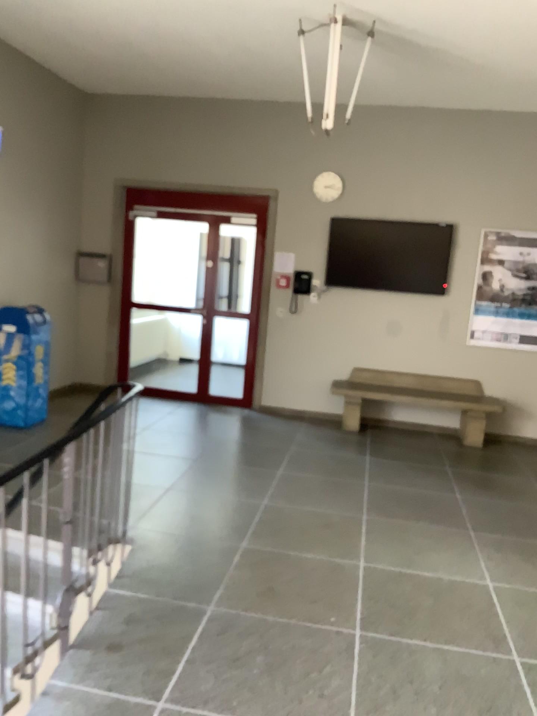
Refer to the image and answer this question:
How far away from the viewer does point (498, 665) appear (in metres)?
2.58

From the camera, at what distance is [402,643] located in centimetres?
268

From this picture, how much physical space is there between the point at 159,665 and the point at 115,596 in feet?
1.85

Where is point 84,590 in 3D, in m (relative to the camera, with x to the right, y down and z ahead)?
(-0.81, 1.06, 2.68)

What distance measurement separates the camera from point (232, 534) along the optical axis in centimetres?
361

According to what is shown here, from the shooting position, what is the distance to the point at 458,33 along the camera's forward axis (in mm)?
4262

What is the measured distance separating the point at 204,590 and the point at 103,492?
71 centimetres

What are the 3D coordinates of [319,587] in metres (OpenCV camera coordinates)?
(0.26, 1.21, 3.08)

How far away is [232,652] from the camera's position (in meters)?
2.53

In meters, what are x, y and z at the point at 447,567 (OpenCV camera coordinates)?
(1.01, 1.23, 3.40)

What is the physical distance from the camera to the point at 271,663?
2.47 metres

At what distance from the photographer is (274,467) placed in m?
4.89

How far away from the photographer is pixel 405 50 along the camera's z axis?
4691 mm

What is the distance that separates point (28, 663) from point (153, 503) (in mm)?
1760

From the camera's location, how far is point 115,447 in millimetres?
2830
